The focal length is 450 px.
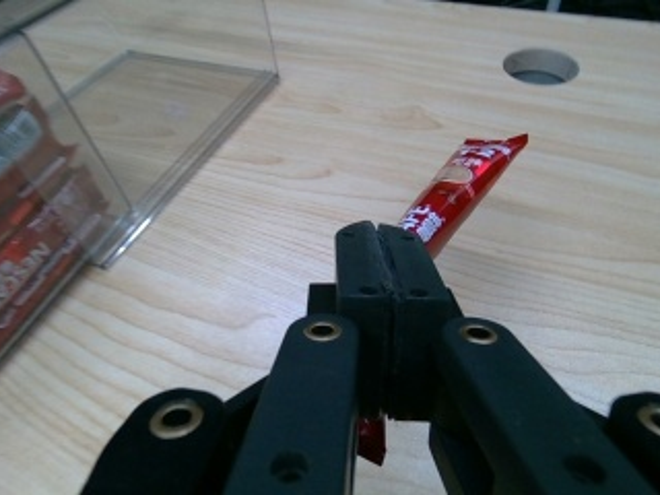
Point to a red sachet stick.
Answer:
(463, 186)

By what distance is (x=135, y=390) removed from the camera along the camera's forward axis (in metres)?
0.185

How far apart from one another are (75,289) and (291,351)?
19.5 centimetres

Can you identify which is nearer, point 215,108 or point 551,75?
point 215,108

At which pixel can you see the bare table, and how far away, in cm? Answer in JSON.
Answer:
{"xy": [644, 269], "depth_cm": 19.7}

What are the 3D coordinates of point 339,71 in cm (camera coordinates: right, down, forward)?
(0.7, -13.0, 33.0)

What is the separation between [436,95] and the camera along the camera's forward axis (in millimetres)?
298

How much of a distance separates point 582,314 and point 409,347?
142 mm

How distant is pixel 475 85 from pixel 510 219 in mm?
124

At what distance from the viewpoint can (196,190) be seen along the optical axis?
0.852 ft

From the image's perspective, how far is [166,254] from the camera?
23.1 cm

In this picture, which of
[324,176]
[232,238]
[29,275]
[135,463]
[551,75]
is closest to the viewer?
[135,463]

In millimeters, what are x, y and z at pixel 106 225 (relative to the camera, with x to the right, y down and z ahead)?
(-110, -11, 222)

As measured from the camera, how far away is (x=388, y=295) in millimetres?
81

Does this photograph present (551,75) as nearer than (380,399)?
No

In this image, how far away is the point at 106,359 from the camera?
195 millimetres

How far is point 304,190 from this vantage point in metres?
0.251

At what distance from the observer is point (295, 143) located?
28.0 cm

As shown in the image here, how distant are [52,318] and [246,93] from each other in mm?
175
